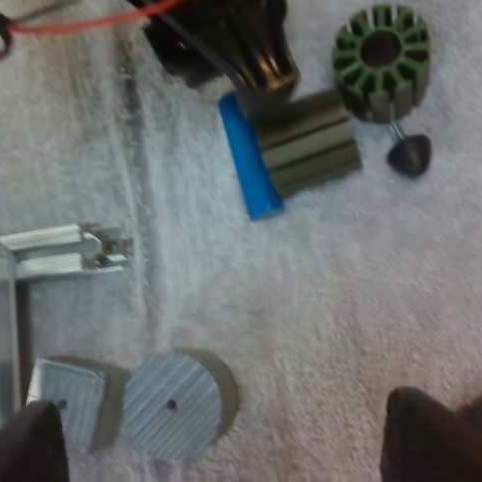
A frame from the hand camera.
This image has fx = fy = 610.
the round ribbed disc at (181, 402) how wide
A) 0.8 inches
B) 2.1 inches
C) 1.3 inches
B)
